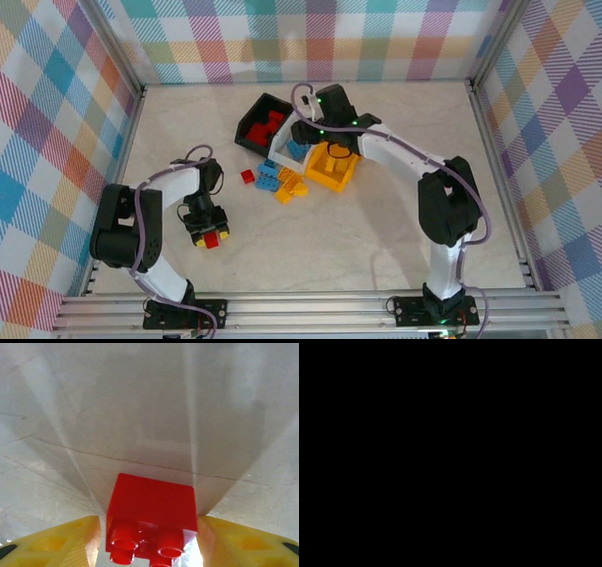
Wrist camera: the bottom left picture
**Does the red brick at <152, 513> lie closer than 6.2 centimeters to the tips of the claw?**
yes

